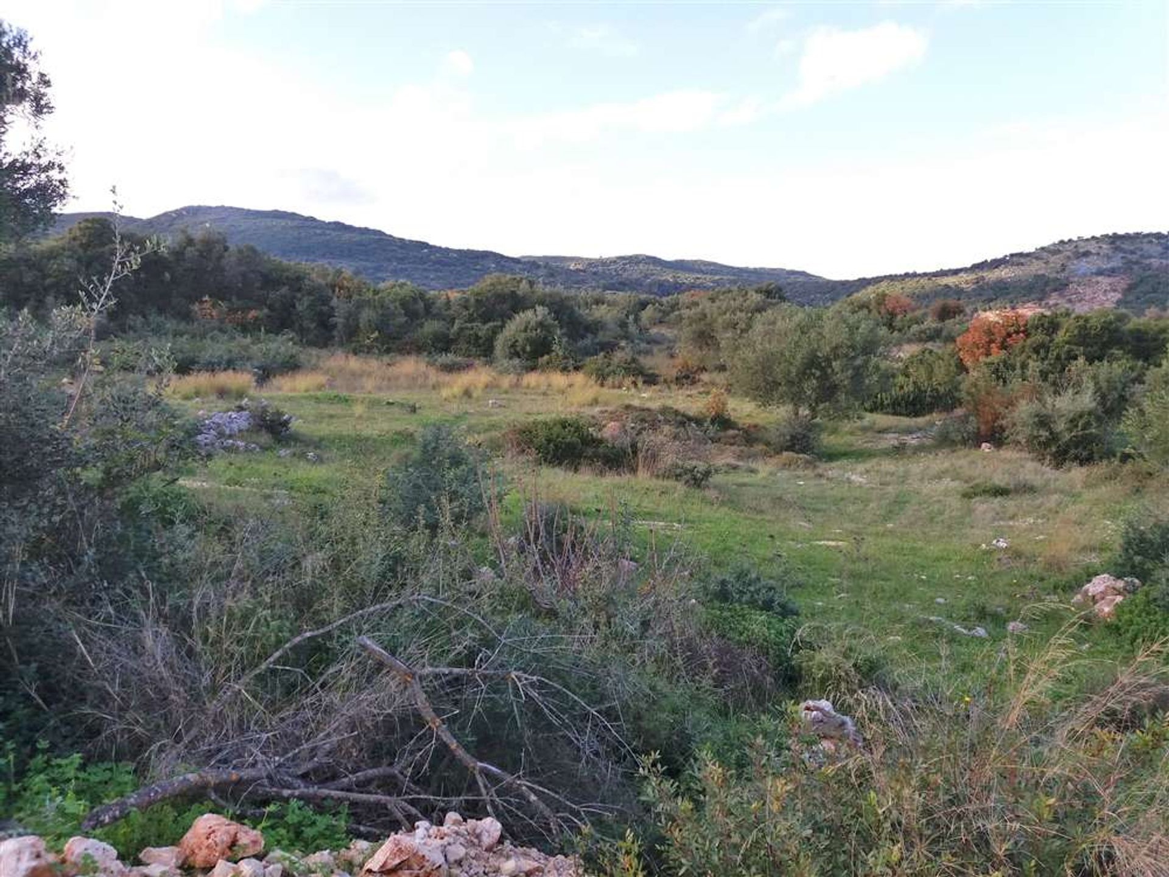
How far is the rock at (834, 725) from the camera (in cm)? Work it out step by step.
Opposite edges: (802, 702), (857, 746)
Real size ≈ 35.7 cm
Size in pixels = √((857 − 802)² + (746 − 702)²) = 70 px
Focal length ≈ 840 px
Distance = focal length × real size / size in pixels = 840 × 35.7 / 70 = 428.4 cm
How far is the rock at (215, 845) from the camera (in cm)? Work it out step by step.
Opposite edges: (181, 856), (261, 833)
Real size ≈ 23.4 cm
Size in pixels = √((261 − 181)² + (856 − 833)²) = 83 px
Distance = focal length × real size / size in pixels = 840 × 23.4 / 83 = 236.8 cm
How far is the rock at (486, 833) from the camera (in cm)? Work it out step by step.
Opposite edges: (465, 827), (502, 827)
Real size ≈ 12.2 cm
Size in pixels = 502 − 465 = 37 px
Distance = focal length × real size / size in pixels = 840 × 12.2 / 37 = 277.0 cm
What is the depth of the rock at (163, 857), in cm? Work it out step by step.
Opposite edges: (138, 857), (182, 857)
Real size ≈ 12.1 cm
Size in pixels = 182 − 138 = 44 px
Distance = focal length × real size / size in pixels = 840 × 12.1 / 44 = 231.0 cm
